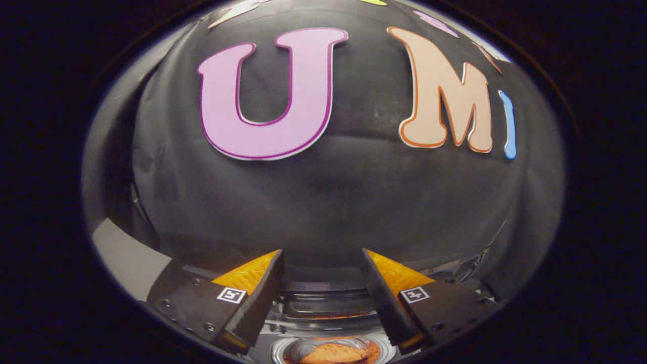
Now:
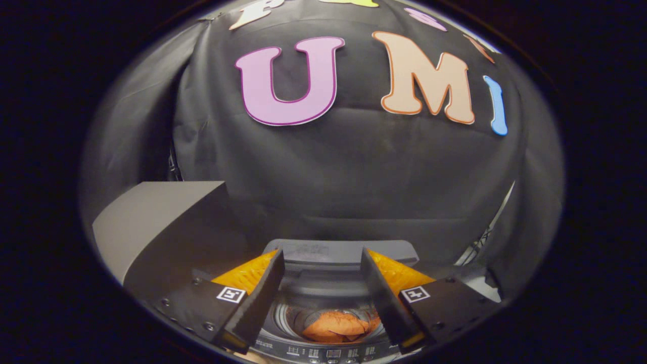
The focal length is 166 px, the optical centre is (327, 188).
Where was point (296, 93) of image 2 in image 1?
[271, 110]
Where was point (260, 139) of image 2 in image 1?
[224, 175]
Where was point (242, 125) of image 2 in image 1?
[201, 154]
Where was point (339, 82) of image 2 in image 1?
[337, 95]
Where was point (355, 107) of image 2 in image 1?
[358, 136]
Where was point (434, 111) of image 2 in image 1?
[459, 141]
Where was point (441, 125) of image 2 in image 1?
[460, 157]
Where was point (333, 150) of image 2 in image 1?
[324, 196]
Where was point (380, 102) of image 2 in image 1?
[397, 129]
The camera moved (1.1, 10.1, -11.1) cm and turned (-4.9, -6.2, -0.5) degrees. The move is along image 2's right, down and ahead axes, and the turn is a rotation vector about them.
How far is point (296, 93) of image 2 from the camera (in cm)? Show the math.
Same point in image 1: (271, 110)
Lens distortion: too large to triangulate
Depth by eye ≈ 33.7 cm
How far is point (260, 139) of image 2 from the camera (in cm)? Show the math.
Same point in image 1: (224, 175)
Lens distortion: too large to triangulate
Depth by eye ≈ 42.4 cm
